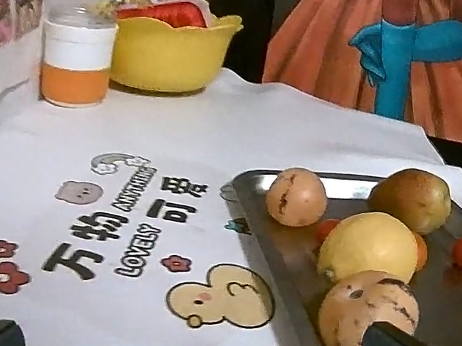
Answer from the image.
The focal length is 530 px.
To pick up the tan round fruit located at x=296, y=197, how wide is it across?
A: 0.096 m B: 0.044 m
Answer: B
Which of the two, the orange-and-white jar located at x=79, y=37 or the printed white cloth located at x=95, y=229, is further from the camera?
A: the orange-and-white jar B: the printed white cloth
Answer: A
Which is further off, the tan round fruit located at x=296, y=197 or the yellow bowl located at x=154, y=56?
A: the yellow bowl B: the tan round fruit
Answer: A
